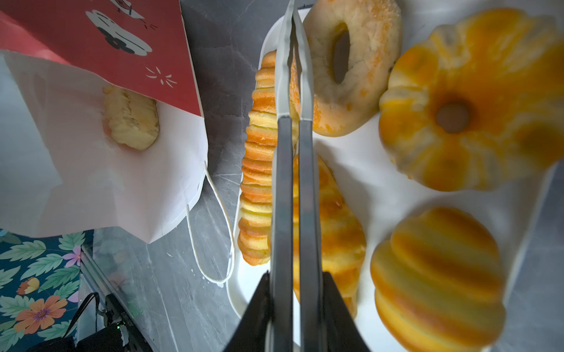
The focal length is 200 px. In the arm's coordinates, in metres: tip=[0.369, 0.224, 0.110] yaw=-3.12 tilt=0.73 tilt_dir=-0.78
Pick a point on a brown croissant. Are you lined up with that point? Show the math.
Brown croissant: pixel (343, 241)
Going straight down, the gripper lands at: (330, 250)
Error right in the picture: about 0.007 m
Error up in the picture: about 0.006 m
Picture right, in the arm's axes = (cos(yaw), sin(yaw)) = (cos(-3.12), sin(-3.12)) = (-1.000, -0.022)
Picture up, in the arm's axes = (-sin(yaw), cos(yaw)) = (0.022, -1.000)
Move = error right * picture right + error up * picture up = 0.007 * (-1.000, -0.022) + 0.006 * (0.022, -1.000) = (-0.007, -0.006) m
Target = tip + move = (0.369, 0.224) + (-0.007, -0.006) = (0.362, 0.218) m
Distance to move = sqrt((-0.007)^2 + (-0.006)^2) = 0.009 m
Lined up (within 0.02 m)? 0.009 < 0.02, so yes
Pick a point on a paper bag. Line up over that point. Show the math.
Paper bag: pixel (77, 182)
Going straight down, the gripper lands at: (330, 250)
Error right in the picture: about -0.249 m
Error up in the picture: about 0.043 m
Picture right, in the arm's axes = (cos(yaw), sin(yaw)) = (cos(-3.12), sin(-3.12)) = (-1.000, -0.022)
Picture up, in the arm's axes = (-sin(yaw), cos(yaw)) = (0.022, -1.000)
Move = error right * picture right + error up * picture up = -0.249 * (-1.000, -0.022) + 0.043 * (0.022, -1.000) = (0.250, -0.038) m
Target = tip + move = (0.369, 0.224) + (0.250, -0.038) = (0.619, 0.186) m
Distance to move = sqrt(0.250^2 + (-0.038)^2) = 0.253 m
Lined up already (within 0.02 m)? 0.253 >= 0.02, so no
